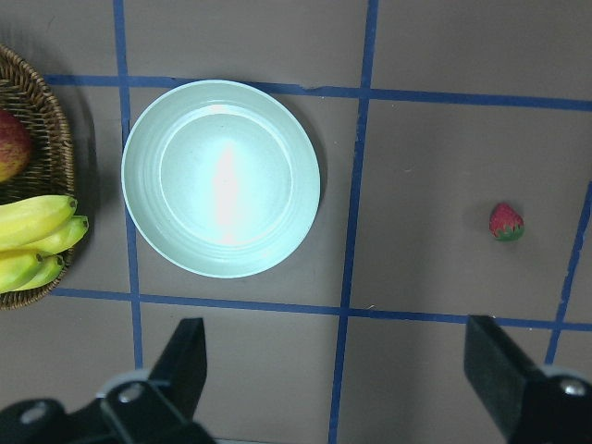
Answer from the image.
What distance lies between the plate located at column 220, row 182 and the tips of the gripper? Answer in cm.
32 centimeters
